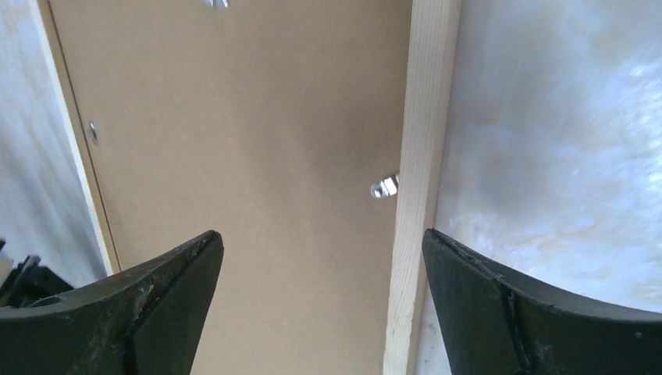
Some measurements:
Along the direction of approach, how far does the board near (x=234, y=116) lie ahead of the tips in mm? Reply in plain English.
The board near (x=234, y=116) is 103 mm ahead.
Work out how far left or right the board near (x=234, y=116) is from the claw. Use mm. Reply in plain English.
From here, 61 mm left.
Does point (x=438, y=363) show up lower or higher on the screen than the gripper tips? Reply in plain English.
In the photo, point (x=438, y=363) appears lower than the gripper tips.
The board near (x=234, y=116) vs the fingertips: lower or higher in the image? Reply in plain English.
The board near (x=234, y=116) is higher in the image.
